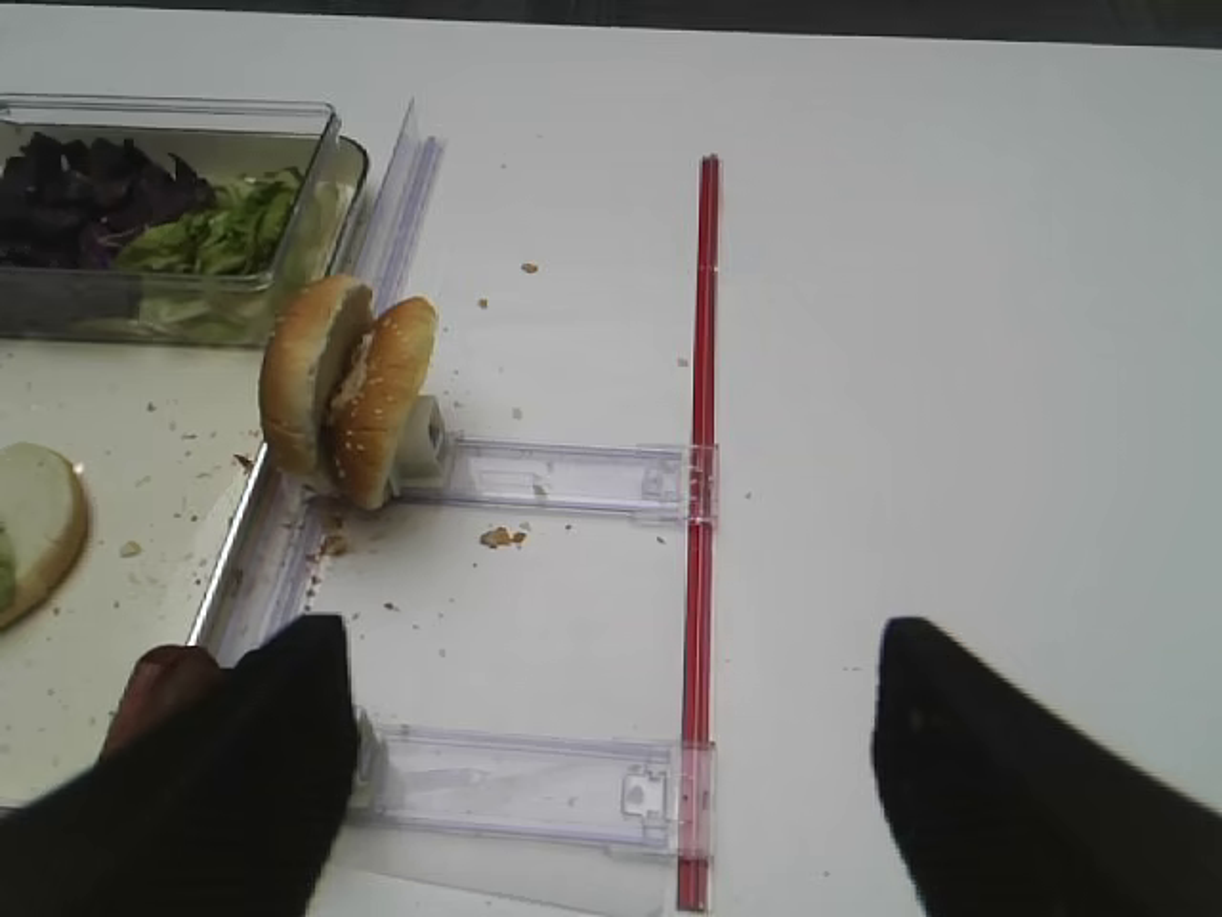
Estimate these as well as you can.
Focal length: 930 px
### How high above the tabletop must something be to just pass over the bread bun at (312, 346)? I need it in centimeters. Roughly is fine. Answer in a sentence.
The top of the bread bun at (312, 346) is 9 cm above the tabletop.

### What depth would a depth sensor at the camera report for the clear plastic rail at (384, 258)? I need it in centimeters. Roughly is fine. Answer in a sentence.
From where the picture was taken, the clear plastic rail at (384, 258) is about 50 cm away.

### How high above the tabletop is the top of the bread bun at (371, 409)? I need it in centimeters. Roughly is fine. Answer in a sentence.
Measured up from the tabletop, the highest point of the bread bun at (371, 409) is at 8 cm.

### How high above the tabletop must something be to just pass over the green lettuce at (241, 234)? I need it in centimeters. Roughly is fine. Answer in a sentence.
The top of the green lettuce at (241, 234) is 3 cm above the tabletop.

